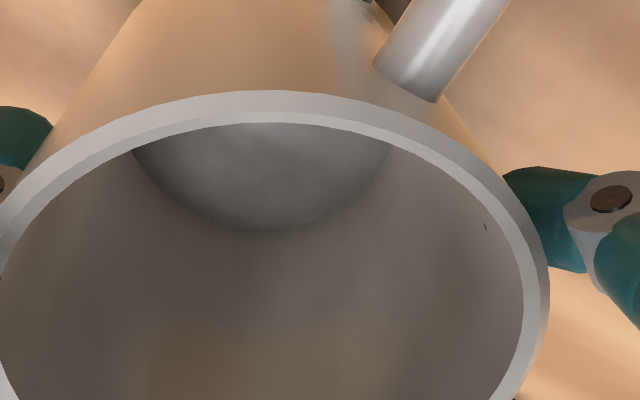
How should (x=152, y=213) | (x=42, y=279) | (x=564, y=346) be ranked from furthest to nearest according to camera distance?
(x=564, y=346)
(x=152, y=213)
(x=42, y=279)

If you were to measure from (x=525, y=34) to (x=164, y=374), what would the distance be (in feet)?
0.423

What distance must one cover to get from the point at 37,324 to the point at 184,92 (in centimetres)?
5.5

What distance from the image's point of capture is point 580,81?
0.176 meters

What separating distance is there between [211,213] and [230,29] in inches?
3.72

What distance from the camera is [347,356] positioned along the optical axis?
138 mm

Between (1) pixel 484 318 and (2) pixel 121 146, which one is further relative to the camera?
(1) pixel 484 318

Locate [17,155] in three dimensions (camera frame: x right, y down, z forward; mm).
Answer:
(-44, -6, 88)

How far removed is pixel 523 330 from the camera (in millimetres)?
95

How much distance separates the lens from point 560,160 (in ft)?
0.621

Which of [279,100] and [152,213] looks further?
[152,213]

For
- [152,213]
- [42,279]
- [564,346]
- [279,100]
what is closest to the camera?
[279,100]

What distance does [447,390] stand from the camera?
0.114 meters

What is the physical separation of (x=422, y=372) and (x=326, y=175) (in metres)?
0.070

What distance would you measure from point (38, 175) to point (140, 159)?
0.315ft

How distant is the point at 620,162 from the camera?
189mm

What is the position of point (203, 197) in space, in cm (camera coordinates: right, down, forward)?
(-3.3, -0.1, 17.5)

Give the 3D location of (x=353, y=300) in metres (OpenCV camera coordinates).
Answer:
(0.008, 0.025, 0.150)

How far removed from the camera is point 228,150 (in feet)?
0.550

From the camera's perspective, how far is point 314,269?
0.165 m

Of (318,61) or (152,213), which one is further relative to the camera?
(152,213)

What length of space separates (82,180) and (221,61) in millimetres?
62

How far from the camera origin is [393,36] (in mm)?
83
